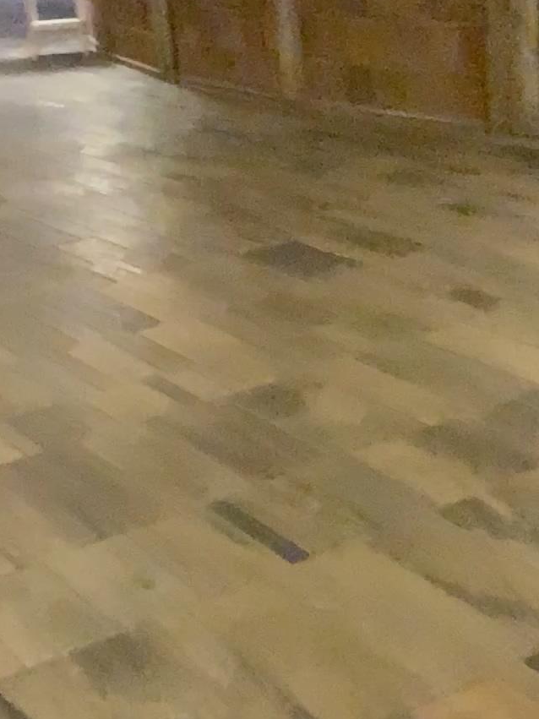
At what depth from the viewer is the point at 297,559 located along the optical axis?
2.94 meters

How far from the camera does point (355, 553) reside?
2.94m

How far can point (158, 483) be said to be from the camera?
11.1 feet

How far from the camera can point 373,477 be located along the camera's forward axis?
10.8 feet

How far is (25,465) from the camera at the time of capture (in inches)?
141

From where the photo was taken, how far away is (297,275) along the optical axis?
4.92 metres
